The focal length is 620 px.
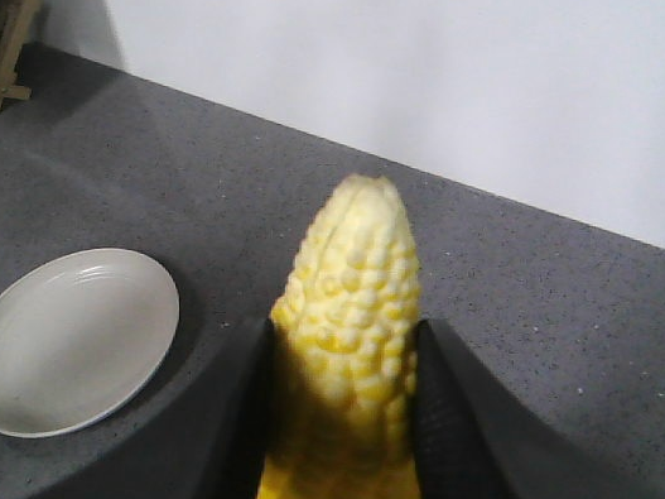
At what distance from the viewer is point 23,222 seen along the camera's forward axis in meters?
0.732

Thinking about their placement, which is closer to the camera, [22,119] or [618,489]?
[618,489]

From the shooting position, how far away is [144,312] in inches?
24.07

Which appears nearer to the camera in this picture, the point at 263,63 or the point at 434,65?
the point at 434,65

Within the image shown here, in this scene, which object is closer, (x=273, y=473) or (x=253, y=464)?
(x=253, y=464)

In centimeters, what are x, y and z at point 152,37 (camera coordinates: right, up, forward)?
(-23.9, 28.2, 82.2)

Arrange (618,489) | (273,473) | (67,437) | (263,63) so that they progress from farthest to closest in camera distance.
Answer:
(263,63) > (67,437) > (273,473) > (618,489)

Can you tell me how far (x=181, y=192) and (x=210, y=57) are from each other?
186 millimetres

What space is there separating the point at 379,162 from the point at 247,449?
661 millimetres

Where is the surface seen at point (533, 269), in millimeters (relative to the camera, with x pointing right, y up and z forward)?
(195, -19, 601)

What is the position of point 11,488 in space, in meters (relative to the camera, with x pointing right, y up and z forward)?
(-0.259, -0.193, 0.529)

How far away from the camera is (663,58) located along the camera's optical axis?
48.0cm

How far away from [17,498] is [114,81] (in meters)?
0.577

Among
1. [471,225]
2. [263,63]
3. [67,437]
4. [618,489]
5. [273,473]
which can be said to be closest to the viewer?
[618,489]

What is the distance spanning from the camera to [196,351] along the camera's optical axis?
590 mm

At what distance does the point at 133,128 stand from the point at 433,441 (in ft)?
2.667

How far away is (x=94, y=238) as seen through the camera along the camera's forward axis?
0.704 metres

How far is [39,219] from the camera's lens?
73.4cm

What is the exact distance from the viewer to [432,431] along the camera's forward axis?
80 millimetres

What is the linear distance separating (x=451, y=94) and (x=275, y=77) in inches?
9.13

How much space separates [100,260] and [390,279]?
610mm

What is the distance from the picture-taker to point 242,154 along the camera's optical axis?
30.00 inches

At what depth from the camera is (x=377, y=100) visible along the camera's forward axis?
2.204 feet
